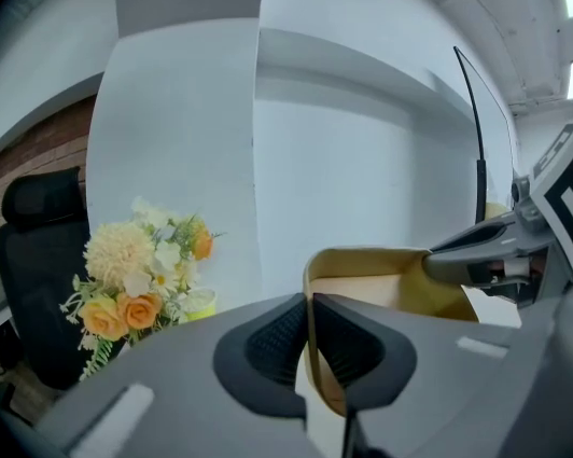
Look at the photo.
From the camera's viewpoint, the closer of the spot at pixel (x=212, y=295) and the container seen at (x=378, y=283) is the container seen at (x=378, y=283).
